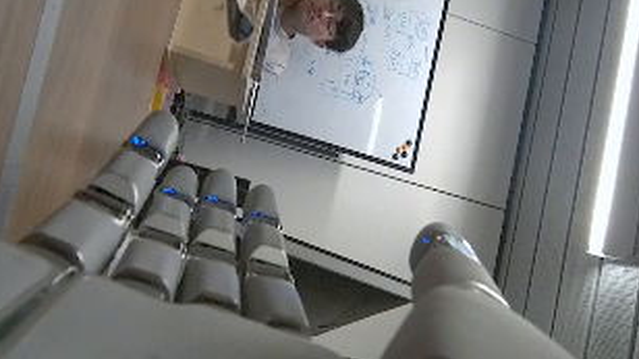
In the real scene, the surface at x=127, y=200 and the surface at x=270, y=274 are separated by 4 centimeters, point to point.
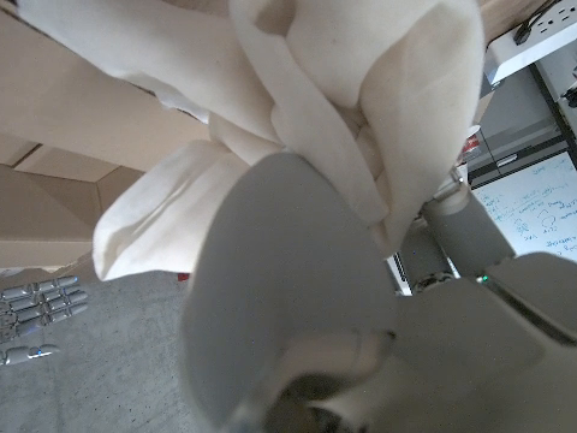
In the real scene, the surface at x=107, y=334 and the surface at x=486, y=120 are separated by 248 centimeters, point to point.
